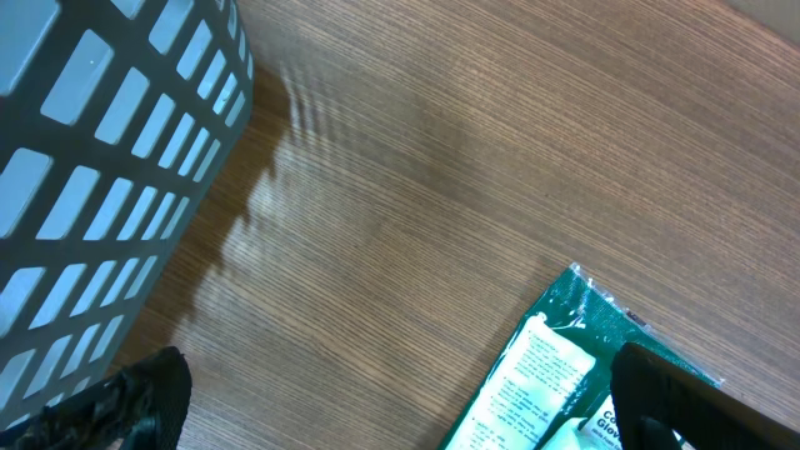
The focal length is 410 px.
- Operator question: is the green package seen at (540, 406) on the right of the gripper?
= Yes.
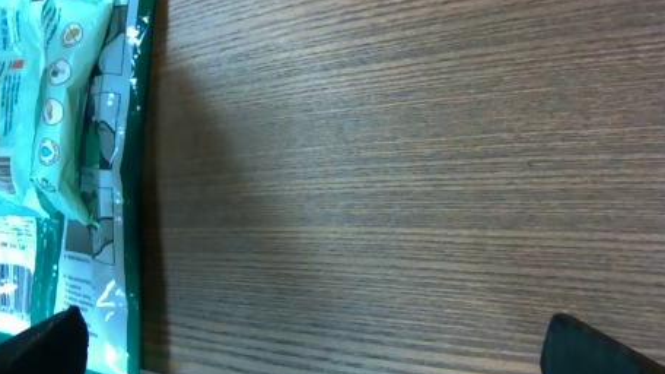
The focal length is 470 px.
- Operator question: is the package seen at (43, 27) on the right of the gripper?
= No.
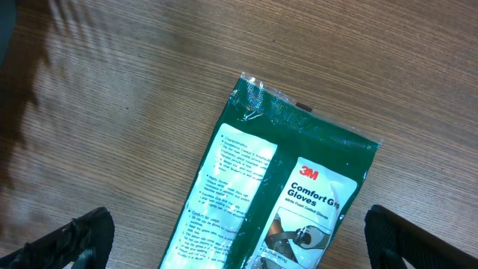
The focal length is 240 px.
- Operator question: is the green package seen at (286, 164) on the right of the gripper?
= Yes.
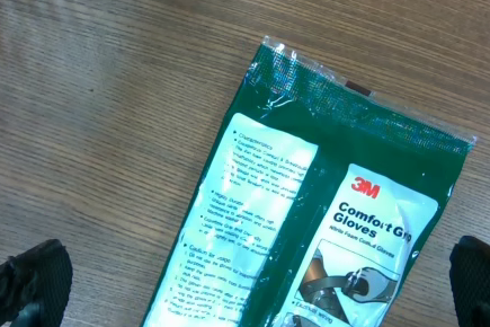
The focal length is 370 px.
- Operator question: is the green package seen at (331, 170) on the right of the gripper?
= Yes.
